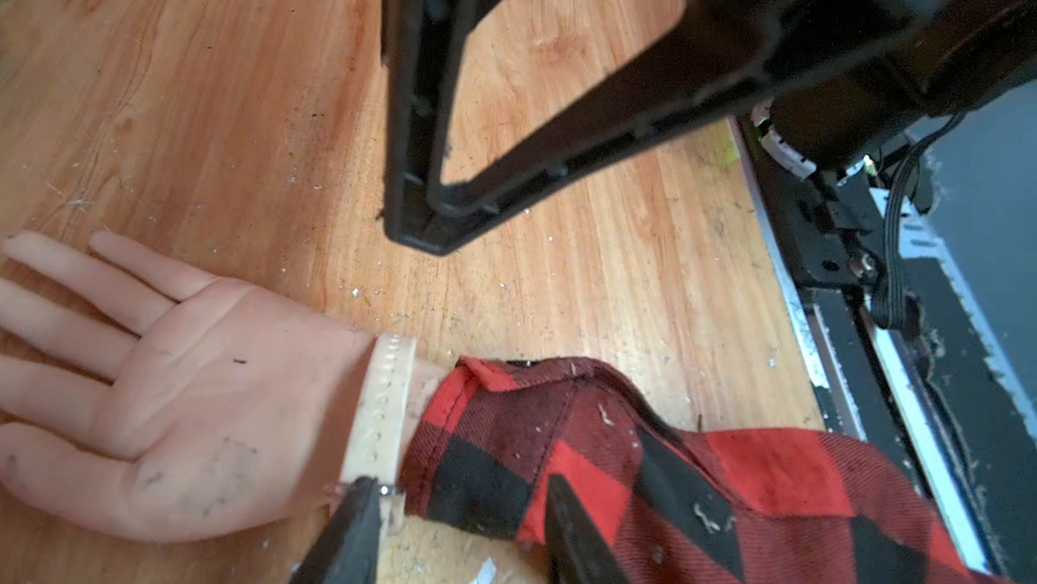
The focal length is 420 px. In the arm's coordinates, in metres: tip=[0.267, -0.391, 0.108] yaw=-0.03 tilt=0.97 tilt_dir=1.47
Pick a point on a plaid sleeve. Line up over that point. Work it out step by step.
Plaid sleeve: at (773, 536)
Spot straight below the gripper: (446, 497)
Offset right in the picture: about 0.101 m
Offset up in the picture: about -0.011 m
Picture right, in the arm's axes = (cos(yaw), sin(yaw)) = (cos(-0.03), sin(-0.03)) = (1.000, -0.030)
Picture up, in the arm's axes = (-sin(yaw), cos(yaw)) = (0.030, 1.000)
Move = offset right * picture right + offset up * picture up = 0.101 * (1.000, -0.030) + (-0.011) * (0.030, 1.000) = (0.101, -0.014) m
New position = tip + move = (0.267, -0.391) + (0.101, -0.014) = (0.368, -0.405) m
Length of the move = sqrt(0.101^2 + (-0.014)^2) = 0.102 m
Already lined up (within 0.02 m)? 0.102 >= 0.02, so no
